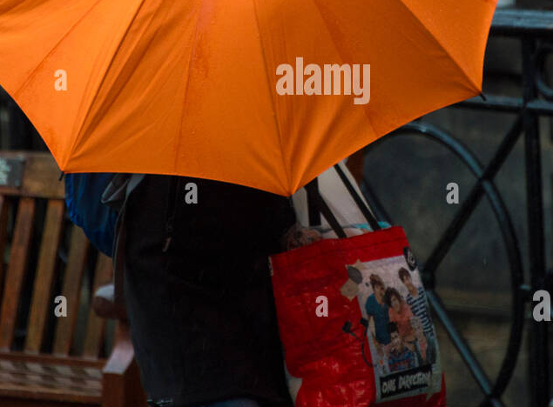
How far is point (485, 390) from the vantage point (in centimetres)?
1042

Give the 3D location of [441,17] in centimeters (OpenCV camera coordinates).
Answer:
(34, -39, 677)

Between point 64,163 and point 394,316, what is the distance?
104 cm

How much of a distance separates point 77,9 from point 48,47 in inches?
4.0

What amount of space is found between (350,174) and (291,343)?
76cm

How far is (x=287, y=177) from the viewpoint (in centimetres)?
637

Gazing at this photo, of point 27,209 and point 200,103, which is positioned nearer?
point 200,103

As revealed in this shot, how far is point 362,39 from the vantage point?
6578 millimetres

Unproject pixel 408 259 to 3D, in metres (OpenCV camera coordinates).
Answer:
(0.29, 0.12, 7.22)

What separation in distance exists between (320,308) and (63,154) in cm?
85

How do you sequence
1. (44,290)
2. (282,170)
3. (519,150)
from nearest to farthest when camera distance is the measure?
(282,170)
(44,290)
(519,150)

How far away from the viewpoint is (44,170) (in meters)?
10.3

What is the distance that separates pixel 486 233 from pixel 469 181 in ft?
1.03

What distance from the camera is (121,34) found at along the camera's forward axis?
6.44m

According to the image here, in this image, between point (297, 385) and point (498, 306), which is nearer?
point (297, 385)

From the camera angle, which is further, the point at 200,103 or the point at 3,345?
the point at 3,345

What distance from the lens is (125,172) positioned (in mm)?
6509

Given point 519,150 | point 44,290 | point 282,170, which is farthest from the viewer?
point 519,150

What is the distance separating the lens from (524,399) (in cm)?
1342

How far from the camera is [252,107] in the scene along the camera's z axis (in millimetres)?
6420

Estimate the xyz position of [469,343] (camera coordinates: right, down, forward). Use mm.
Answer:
(803, 581, 13571)

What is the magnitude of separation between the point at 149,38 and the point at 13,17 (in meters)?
0.49

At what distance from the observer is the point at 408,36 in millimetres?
6666
